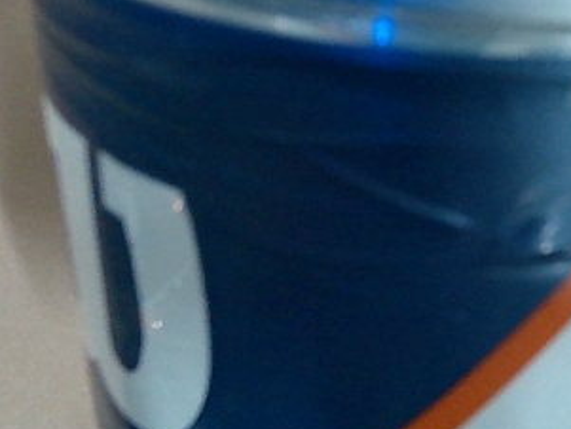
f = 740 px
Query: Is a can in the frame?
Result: Yes
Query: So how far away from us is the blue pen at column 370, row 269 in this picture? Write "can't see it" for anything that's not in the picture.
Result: can't see it
